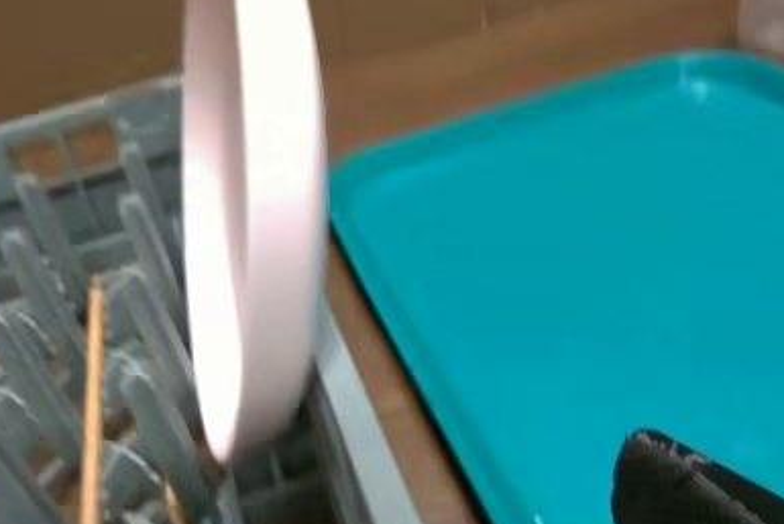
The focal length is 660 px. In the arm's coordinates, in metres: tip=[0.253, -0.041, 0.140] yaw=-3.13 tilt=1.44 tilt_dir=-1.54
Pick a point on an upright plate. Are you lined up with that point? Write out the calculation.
Upright plate: at (249, 182)
Where the gripper would land if lowered vertically: below the image
Error right in the image: about -0.009 m
Error up in the image: about 0.064 m
Image right, in the arm's axes = (cos(yaw), sin(yaw)) = (cos(-3.13), sin(-3.13)) = (-1.000, -0.012)
Image up, in the arm's axes = (-sin(yaw), cos(yaw)) = (0.012, -1.000)
Move = error right * image right + error up * image up = -0.009 * (-1.000, -0.012) + 0.064 * (0.012, -1.000) = (0.010, -0.064) m
New position = tip + move = (0.253, -0.041) + (0.010, -0.064) = (0.263, -0.105) m
Distance to move = sqrt(0.010^2 + (-0.064)^2) = 0.065 m
Lined up (within 0.02 m)? 0.065 >= 0.02, so no
